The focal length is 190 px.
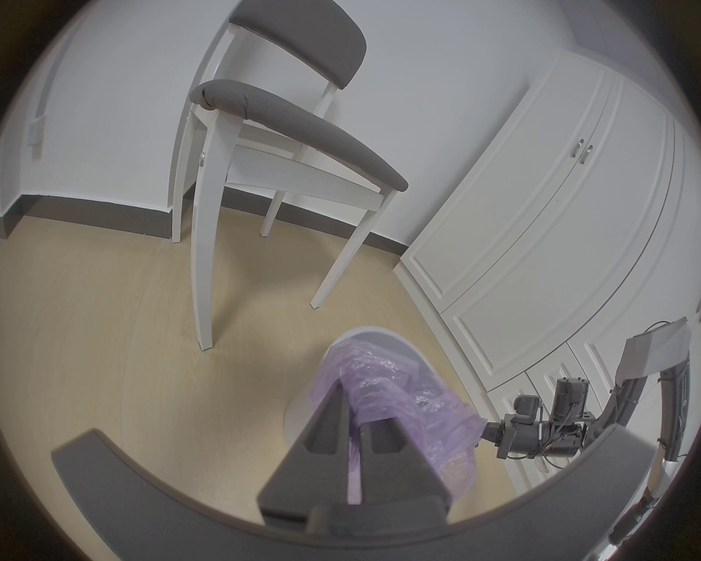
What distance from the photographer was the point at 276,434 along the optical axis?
293mm

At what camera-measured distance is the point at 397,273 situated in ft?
3.582

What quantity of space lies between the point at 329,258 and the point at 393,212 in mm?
516

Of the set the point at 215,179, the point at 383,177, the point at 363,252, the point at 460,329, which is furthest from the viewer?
the point at 363,252

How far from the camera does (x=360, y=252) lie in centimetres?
107.0

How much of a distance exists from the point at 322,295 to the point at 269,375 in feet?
0.877

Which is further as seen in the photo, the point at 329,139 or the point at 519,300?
the point at 519,300

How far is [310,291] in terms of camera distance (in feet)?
2.093

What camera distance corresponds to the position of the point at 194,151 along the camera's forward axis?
43.6 cm

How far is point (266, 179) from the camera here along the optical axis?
18.4 centimetres

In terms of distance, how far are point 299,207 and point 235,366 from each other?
740 mm

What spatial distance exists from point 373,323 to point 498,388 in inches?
22.63

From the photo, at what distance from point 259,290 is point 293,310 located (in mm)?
117

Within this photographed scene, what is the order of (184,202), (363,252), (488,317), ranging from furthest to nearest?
(363,252) > (488,317) > (184,202)

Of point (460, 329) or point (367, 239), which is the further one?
point (367, 239)

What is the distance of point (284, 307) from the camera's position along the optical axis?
0.534 m

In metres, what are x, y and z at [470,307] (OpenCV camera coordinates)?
(0.519, 0.110, 0.717)

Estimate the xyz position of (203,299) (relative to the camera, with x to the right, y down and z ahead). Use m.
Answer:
(-0.219, 0.028, 0.244)

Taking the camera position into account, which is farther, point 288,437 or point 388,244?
point 388,244

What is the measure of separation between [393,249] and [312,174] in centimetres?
114.9

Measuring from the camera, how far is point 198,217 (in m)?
0.163

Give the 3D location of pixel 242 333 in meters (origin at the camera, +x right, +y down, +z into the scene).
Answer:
(-0.253, 0.125, 0.409)

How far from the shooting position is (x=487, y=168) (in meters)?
0.670
